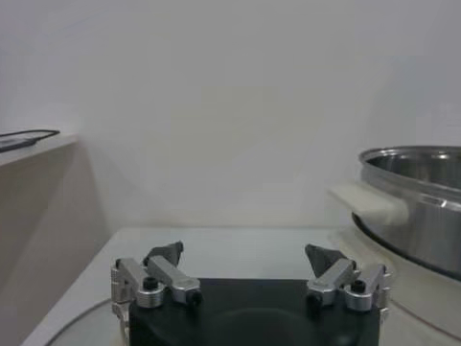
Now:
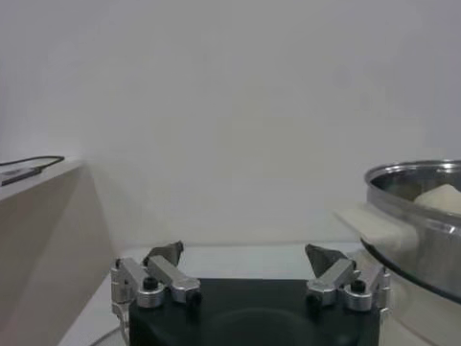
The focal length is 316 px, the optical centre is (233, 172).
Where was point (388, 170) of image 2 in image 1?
[383, 152]
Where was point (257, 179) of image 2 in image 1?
[253, 162]
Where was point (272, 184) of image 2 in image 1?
[268, 167]
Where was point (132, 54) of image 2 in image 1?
[132, 29]
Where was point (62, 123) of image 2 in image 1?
[59, 97]
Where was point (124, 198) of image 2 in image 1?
[119, 176]
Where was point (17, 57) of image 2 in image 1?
[14, 28]
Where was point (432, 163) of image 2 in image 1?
[427, 148]
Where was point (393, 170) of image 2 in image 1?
[388, 153]
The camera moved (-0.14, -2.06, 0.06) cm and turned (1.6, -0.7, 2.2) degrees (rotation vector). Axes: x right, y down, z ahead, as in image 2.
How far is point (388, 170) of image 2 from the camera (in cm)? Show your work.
Match in image 1: (383, 152)
Lens distortion: small
Corrected for the turn = (383, 152) rotated by (-1.6, 0.7, -2.2) degrees = (387, 155)
Disparity in y = 155 - 170 = -15 px
Pixels from centre = 155 - 172 = -17 px
Depth = (focal length * move down - pixels from centre * move ahead) / disparity = (316 * (-2.06) - (-17) * 0.06) / (-15) = (-650.96 - (-1.02)) / (-15) = -649.94 / (-15) = 43.3 cm
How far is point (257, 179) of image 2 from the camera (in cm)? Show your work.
Match in image 1: (253, 162)
Lens distortion: small
Corrected for the turn = (253, 162) rotated by (-1.6, 0.7, -2.2) degrees = (257, 170)
Disparity in y = 170 - 179 = -9 px, too small to triangulate
Depth: about 67.2 cm
